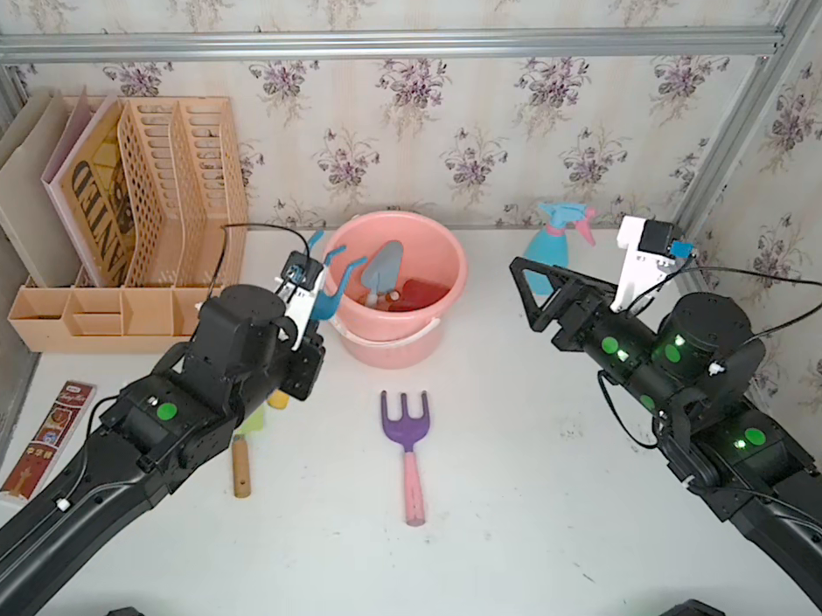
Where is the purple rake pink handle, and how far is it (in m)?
(408, 428), 0.954 m
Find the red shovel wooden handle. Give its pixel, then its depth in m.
(414, 294), 0.996 m
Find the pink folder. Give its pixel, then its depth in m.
(82, 122), 0.950 m
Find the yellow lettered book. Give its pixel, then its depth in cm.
(97, 191), 97.1 cm
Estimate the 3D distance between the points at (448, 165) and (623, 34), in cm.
35.2
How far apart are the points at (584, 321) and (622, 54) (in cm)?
62.6
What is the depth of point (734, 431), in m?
0.520
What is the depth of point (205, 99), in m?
1.048
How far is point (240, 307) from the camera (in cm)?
52.8
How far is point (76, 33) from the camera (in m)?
0.974
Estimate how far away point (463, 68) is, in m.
1.038
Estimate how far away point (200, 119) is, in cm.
108.3
